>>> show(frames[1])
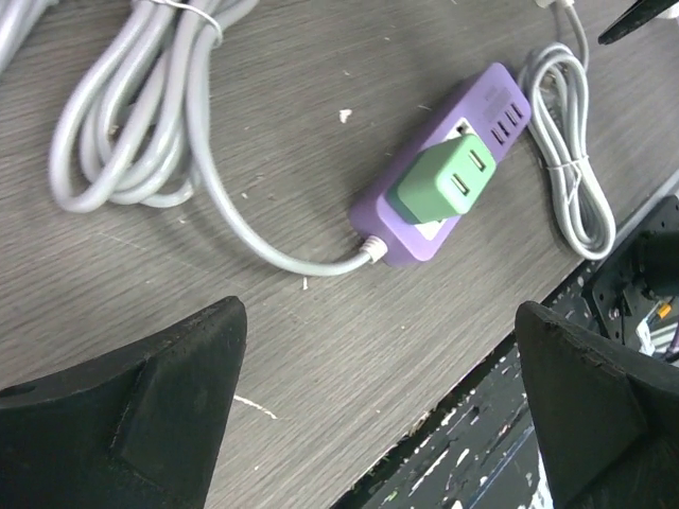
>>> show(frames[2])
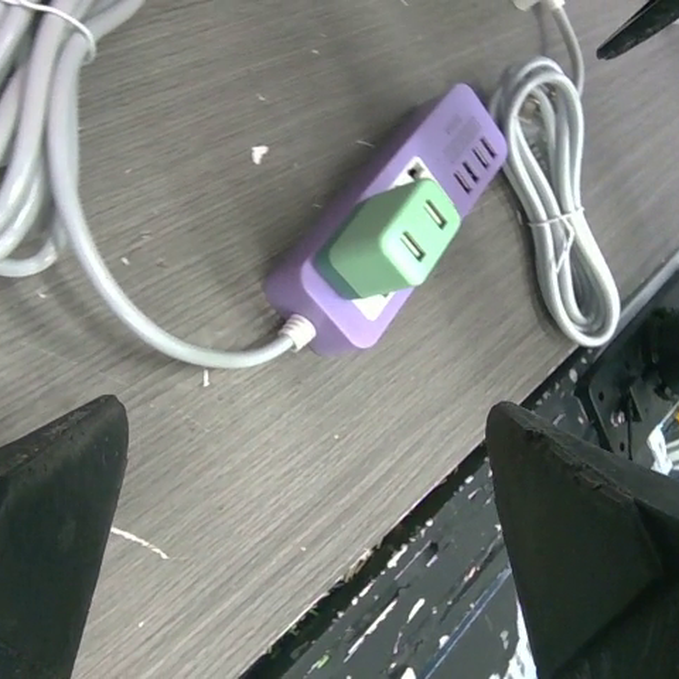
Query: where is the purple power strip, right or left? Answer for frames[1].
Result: Right.
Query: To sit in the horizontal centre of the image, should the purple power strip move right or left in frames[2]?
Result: Left.
